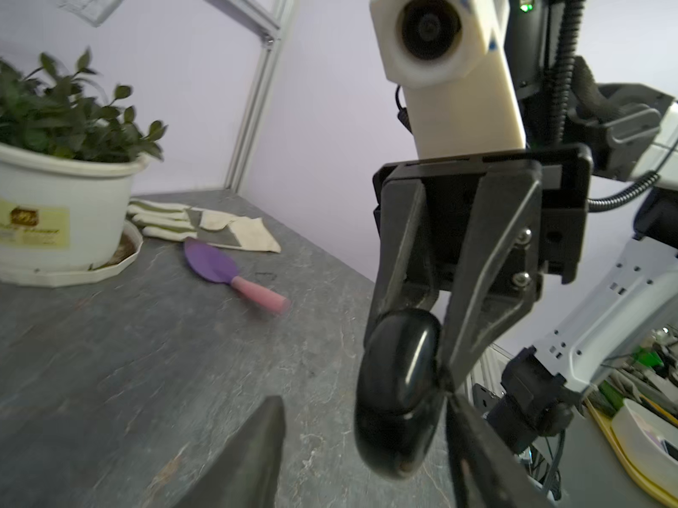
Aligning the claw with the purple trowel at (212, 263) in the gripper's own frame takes 9.3 in left and 5.5 in down.
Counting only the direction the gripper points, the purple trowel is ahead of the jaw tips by 13.8 in.
